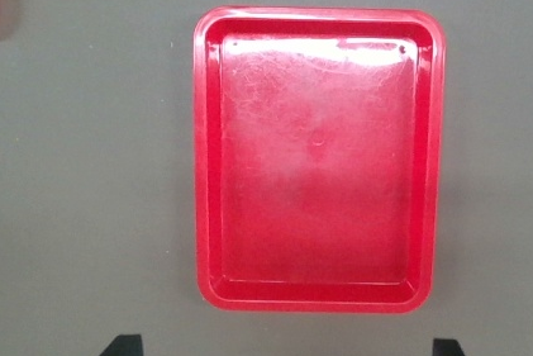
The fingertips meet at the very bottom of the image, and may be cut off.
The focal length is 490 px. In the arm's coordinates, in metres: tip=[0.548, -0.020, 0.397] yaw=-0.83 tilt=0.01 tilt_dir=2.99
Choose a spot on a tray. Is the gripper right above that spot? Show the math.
Tray: at (319, 99)
Going straight down, the gripper lands at: (314, 180)
Gap right in the image: about 0.008 m
Gap up in the image: about 0.092 m
Image right, in the arm's axes = (cos(yaw), sin(yaw)) = (cos(-0.83), sin(-0.83)) = (0.675, -0.738)
Image up, in the arm's axes = (-sin(yaw), cos(yaw)) = (0.738, 0.675)
Move = gap right * image right + gap up * image up = 0.008 * (0.675, -0.738) + 0.092 * (0.738, 0.675) = (0.073, 0.056) m
New position = tip + move = (0.548, -0.020) + (0.073, 0.056) = (0.621, 0.036) m
Distance to move = sqrt(0.073^2 + 0.056^2) = 0.092 m
Lined up (within 0.02 m)? 0.092 >= 0.02, so no
